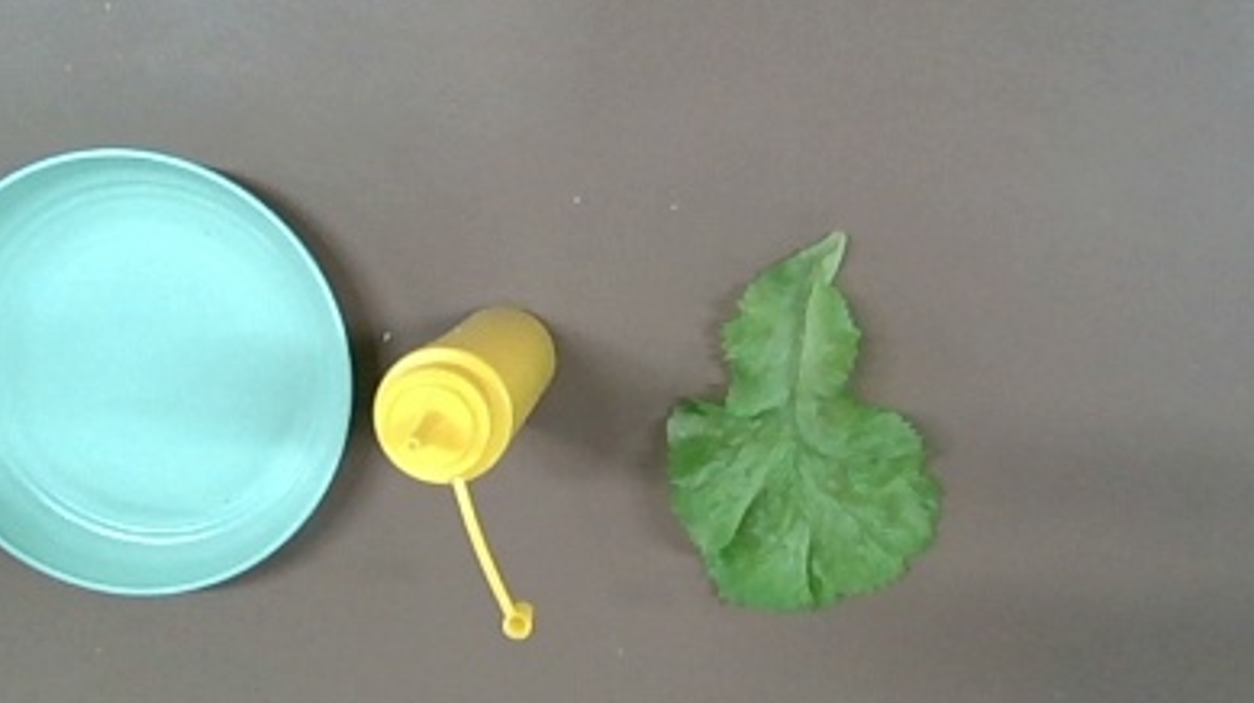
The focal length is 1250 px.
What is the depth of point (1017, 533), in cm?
57.0
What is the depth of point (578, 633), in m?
0.581
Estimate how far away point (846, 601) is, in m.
0.576
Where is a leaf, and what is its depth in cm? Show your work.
Pixel: (807, 491)
Opposite edges: (736, 313), (844, 596)
Size in pixels = sqrt((844 - 736)^2 + (596 - 313)^2) = 303 px
Real size: about 13.9 cm
Distance from the camera = focal length * real size / size in pixels = 1250 * 13.9 / 303 = 57.3 cm
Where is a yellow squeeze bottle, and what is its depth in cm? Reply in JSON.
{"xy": [456, 395], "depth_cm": 41.2}
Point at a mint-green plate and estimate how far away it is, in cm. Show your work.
Pixel: (127, 330)
Opposite edges: (130, 153), (130, 591)
Size in pixels = 591 - 153 = 438 px
Real size: about 19.6 cm
Distance from the camera = focal length * real size / size in pixels = 1250 * 19.6 / 438 = 55.9 cm
